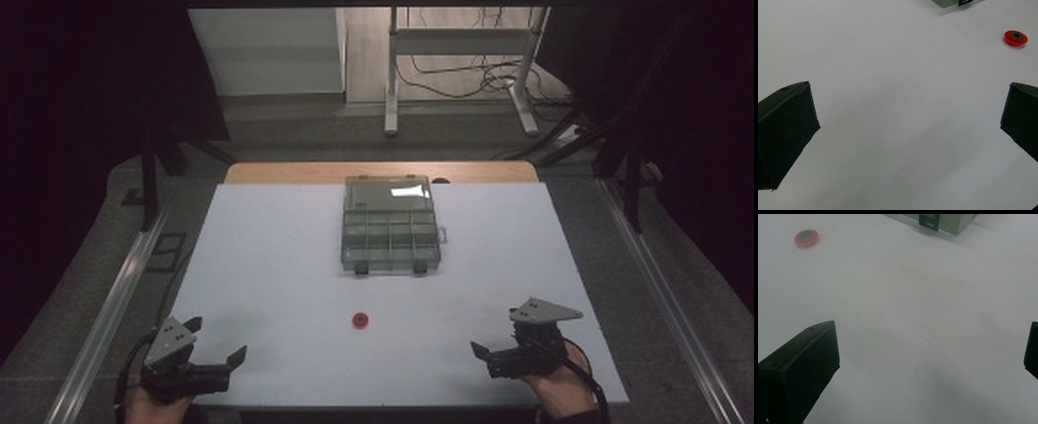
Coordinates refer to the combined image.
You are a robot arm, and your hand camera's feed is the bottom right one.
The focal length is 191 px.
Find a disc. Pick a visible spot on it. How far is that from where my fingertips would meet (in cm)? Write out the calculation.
Where the fingertips would meet: pixel (927, 329), depth ~ 11.2 cm
Disc: pixel (805, 238), depth ~ 23.8 cm
Forward = object depth - fingertip depth = 23.8 - 11.2 = 12.6 cm
Right of the fingertips ~ -14.4 cm
Down from the fingertips ~ -10.9 cm
Total distance = sqrt(forward**2 + right**2 + down**2) = sqrt(12.6**2 + (-14.4)**2 + (-10.9)**2) = 22.0 cm
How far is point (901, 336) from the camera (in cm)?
17.0
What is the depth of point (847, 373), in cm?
15.6
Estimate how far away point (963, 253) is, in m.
0.221
